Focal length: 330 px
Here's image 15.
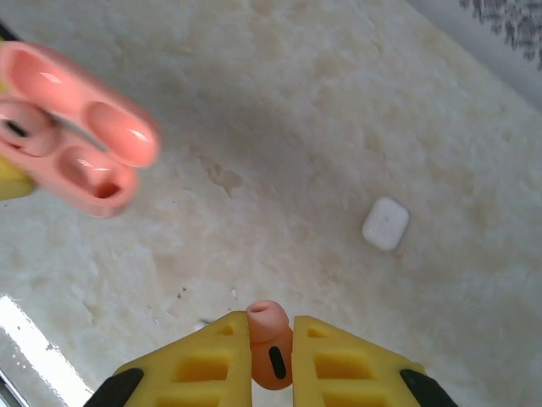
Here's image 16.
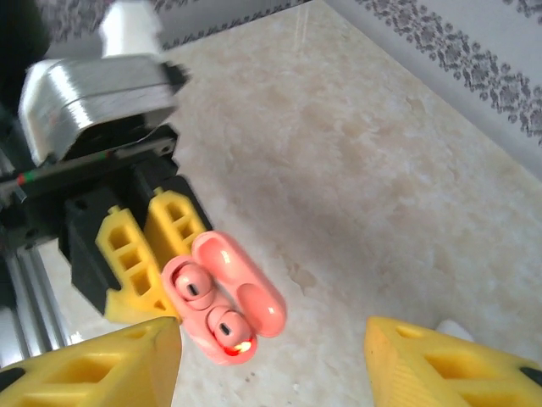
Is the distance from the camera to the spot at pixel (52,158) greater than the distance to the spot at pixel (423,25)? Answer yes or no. no
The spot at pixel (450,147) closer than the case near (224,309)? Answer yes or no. no
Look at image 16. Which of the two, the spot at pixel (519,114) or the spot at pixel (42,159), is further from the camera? The spot at pixel (519,114), I'd say.
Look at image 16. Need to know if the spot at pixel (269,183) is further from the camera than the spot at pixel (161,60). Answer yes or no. yes
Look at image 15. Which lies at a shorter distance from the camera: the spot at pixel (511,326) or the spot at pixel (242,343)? The spot at pixel (242,343) is the nearer one.
